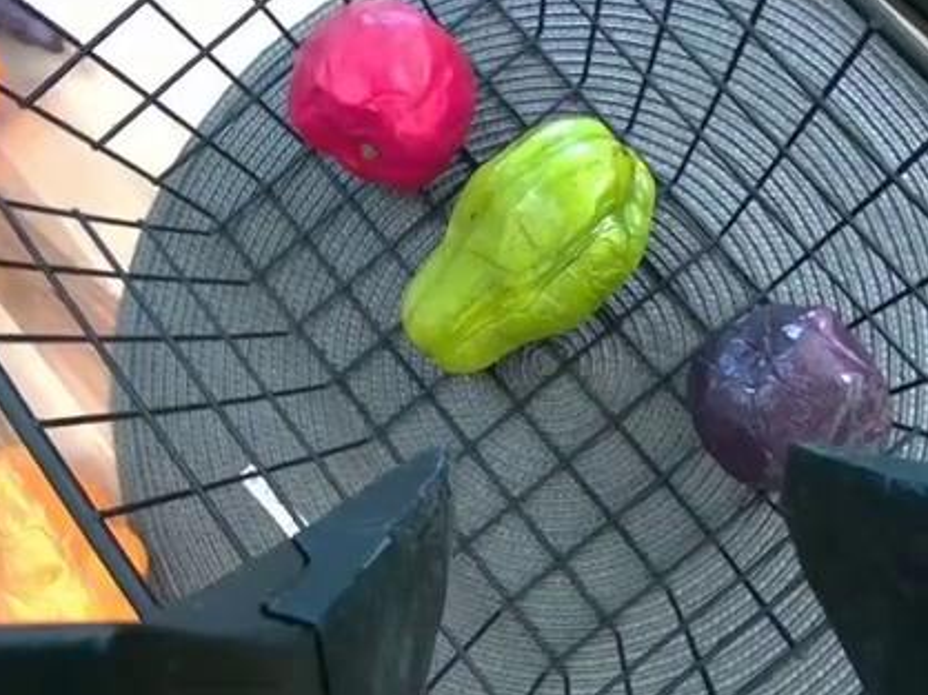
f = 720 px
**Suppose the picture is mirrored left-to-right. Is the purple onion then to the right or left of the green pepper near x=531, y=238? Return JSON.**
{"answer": "left"}

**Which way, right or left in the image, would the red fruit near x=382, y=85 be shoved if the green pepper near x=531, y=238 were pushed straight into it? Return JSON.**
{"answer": "left"}

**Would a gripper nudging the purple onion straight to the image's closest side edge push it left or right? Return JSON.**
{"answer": "right"}

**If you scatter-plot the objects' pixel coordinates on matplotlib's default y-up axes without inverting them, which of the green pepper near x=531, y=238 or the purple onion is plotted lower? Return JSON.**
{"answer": "the green pepper"}

